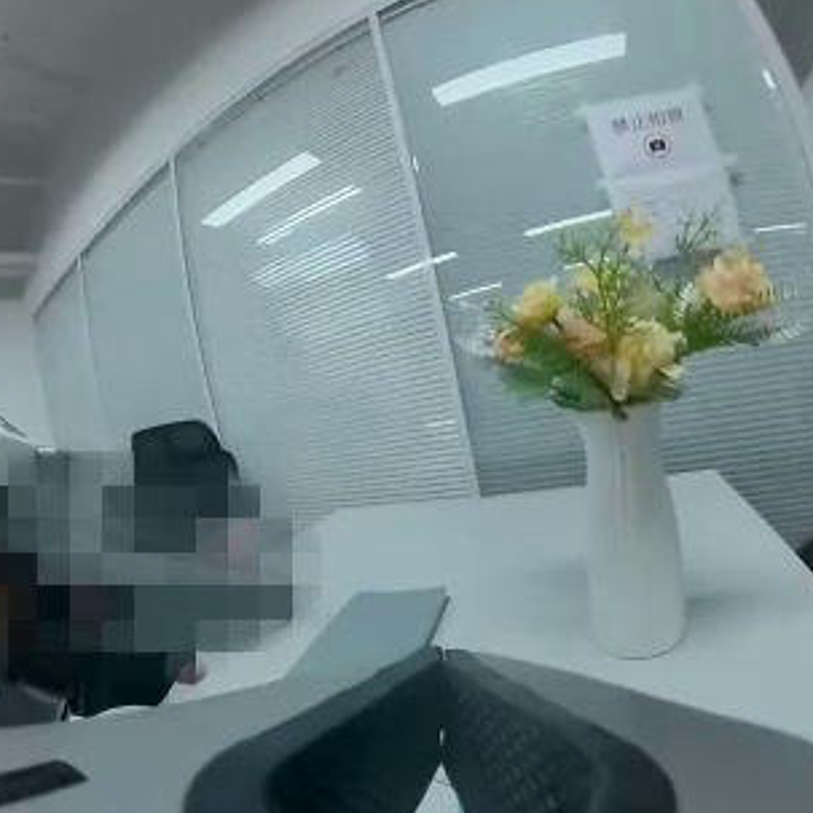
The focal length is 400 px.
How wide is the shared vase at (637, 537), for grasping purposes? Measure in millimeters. 76
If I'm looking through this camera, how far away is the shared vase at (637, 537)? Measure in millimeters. 313
